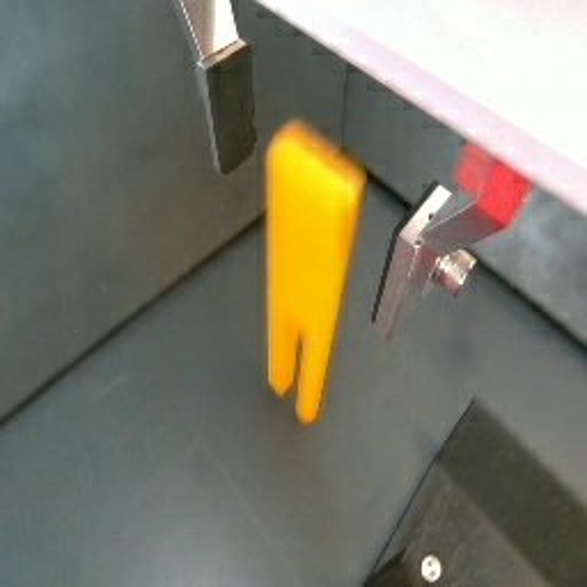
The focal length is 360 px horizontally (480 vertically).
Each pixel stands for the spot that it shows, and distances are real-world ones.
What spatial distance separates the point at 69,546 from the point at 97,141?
19.9 centimetres

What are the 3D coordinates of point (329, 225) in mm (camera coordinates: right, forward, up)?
(17, 140, 20)

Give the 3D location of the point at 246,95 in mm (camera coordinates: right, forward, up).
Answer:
(-16, 143, 60)

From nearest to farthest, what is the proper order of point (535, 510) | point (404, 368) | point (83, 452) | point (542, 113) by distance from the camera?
point (542, 113), point (535, 510), point (83, 452), point (404, 368)

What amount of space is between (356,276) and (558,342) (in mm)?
168

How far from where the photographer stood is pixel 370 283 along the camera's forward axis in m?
0.309

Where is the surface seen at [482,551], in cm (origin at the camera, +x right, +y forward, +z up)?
(11.5, 20.8, -11.4)

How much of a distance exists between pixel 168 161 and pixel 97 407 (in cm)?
14.7

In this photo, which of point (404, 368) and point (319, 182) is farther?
point (404, 368)

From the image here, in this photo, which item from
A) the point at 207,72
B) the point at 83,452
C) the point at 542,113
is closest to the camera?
the point at 542,113

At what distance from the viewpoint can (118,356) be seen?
0.263 m

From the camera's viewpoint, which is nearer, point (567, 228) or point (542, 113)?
point (542, 113)

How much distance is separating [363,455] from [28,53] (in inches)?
11.64

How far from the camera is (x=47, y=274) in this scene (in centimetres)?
24.1

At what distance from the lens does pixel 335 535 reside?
215 millimetres

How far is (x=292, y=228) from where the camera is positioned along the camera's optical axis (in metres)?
0.155

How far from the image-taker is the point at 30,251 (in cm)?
23.5

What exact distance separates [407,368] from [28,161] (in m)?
0.285

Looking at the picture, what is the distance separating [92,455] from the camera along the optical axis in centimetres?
22.9

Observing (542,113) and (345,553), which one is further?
(345,553)

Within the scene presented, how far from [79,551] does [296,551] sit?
0.126 meters

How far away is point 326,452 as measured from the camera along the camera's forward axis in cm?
23.8

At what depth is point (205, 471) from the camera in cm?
22.8
